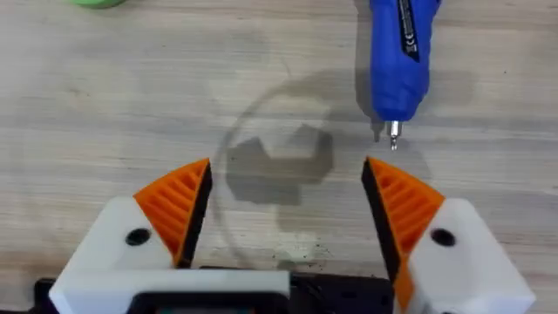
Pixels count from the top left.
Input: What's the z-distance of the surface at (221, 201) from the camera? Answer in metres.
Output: I'd estimate 0.314 m.
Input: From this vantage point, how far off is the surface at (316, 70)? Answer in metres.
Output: Depth: 0.290 m.
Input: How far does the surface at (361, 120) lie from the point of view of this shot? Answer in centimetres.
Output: Roughly 29.6 cm.
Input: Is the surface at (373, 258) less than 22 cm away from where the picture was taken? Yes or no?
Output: No
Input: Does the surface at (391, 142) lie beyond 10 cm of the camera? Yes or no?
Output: Yes
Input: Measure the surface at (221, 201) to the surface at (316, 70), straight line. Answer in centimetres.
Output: 15.5 cm
